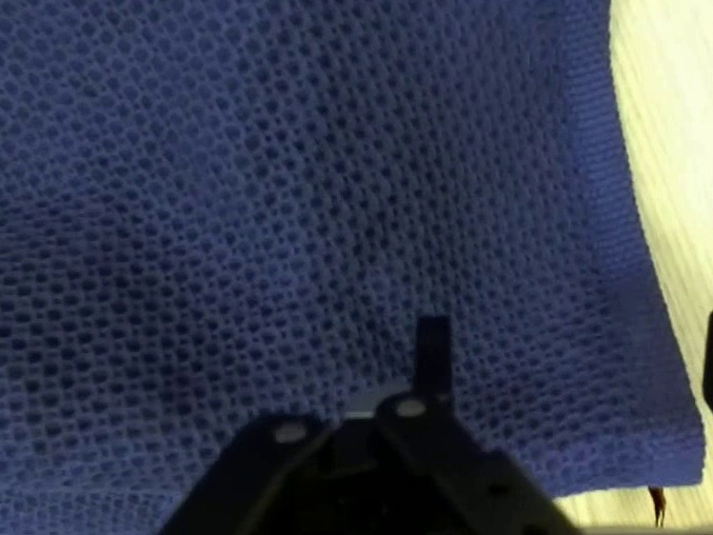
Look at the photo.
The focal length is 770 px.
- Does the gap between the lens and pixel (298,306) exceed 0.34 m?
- no
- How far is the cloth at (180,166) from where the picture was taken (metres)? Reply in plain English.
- I'd estimate 0.222 m.
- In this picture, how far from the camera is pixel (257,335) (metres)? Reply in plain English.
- The camera is 0.222 m from pixel (257,335).
